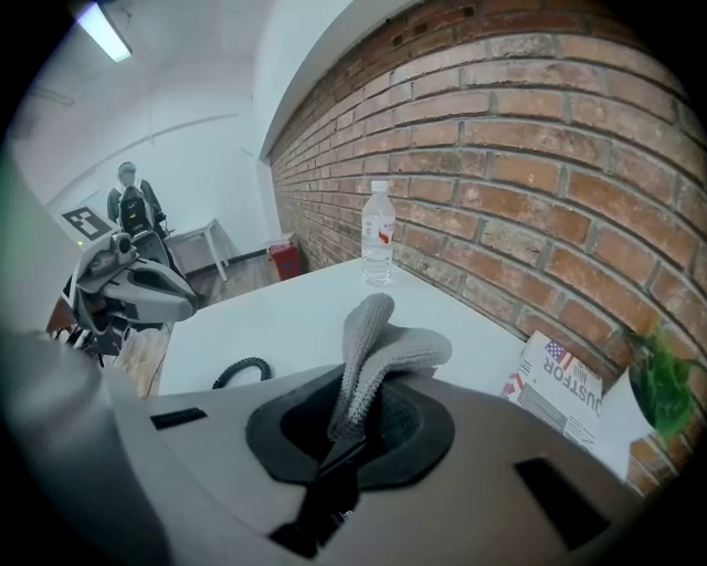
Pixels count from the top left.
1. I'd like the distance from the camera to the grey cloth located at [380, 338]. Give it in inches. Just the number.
4.1
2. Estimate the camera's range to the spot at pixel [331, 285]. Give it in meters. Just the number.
0.403
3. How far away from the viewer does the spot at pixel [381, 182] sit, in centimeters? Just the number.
28.8
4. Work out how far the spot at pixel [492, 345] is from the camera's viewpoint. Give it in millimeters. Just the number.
232
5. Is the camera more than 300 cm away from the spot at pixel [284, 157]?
no
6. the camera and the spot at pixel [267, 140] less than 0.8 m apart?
no
